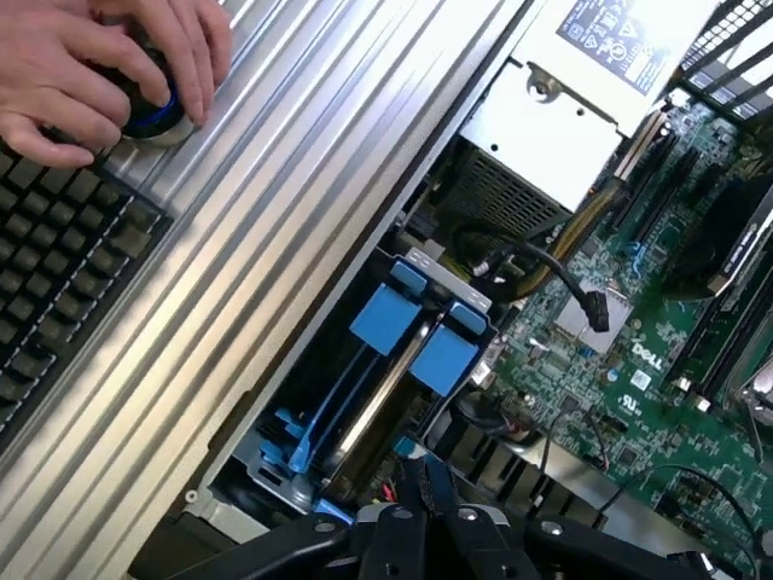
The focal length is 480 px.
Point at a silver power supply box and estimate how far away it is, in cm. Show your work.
Location: (586, 73)
Endpoints: (510, 59), (631, 136)
Span in pixels = √((631 − 510)² + (136 − 59)²) = 143 px
Real span ≈ 6.4 cm
Depth = focal length × real span ÷ span in pixels = 480 × 6.4 ÷ 143 = 21.5 cm
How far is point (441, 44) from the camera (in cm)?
39.3
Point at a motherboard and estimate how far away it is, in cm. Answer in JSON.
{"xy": [632, 373], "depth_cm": 35.7}
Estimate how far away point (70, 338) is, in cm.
33.9
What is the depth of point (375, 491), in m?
0.203
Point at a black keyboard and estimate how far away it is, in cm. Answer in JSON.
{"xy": [79, 232], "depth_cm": 32.7}
